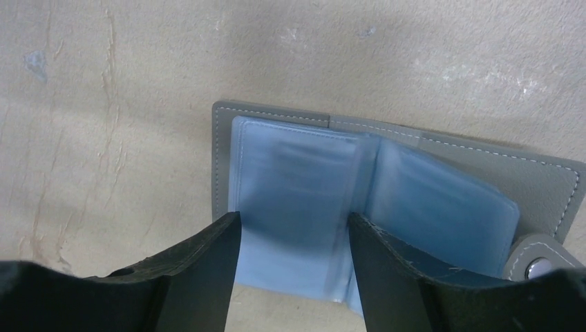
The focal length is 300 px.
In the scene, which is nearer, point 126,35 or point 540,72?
point 540,72

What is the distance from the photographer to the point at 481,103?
0.420ft

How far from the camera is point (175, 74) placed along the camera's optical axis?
6.13 inches

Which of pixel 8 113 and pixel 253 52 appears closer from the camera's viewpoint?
pixel 253 52

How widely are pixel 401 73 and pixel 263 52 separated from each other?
64 millimetres

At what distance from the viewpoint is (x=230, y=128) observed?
15.7cm

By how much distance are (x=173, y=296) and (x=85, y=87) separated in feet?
0.523

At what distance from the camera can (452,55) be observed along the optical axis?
0.410 ft

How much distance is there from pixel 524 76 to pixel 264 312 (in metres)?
0.188

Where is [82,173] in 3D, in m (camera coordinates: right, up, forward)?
(-0.139, -0.002, 0.192)

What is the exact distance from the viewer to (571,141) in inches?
4.91

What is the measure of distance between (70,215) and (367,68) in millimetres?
217

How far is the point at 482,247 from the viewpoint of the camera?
0.121 meters

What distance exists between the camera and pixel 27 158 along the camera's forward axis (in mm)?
198

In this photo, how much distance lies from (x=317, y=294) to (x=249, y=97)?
0.110 m

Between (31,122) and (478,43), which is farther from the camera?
(31,122)

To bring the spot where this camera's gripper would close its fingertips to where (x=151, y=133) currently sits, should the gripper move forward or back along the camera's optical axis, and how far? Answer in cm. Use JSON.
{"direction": "forward", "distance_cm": 2.2}

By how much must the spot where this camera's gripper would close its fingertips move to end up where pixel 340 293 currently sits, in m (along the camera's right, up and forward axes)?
(0.024, -0.040, 0.011)

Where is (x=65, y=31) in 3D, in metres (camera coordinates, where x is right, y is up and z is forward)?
(-0.128, 0.076, 0.162)

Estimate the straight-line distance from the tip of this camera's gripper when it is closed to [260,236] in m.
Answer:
0.022

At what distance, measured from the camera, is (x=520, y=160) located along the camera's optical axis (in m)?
0.131

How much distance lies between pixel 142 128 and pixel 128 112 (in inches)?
0.48

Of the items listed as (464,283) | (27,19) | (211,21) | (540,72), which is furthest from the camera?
(27,19)

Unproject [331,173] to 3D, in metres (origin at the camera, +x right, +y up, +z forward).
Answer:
(0.015, -0.002, 0.139)

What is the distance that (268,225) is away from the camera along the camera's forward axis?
0.155m

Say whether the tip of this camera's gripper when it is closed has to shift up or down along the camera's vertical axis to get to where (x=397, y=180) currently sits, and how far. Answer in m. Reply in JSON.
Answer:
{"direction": "up", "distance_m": 0.021}

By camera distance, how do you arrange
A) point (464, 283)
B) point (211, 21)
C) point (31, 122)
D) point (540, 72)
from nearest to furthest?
point (464, 283) < point (540, 72) < point (211, 21) < point (31, 122)
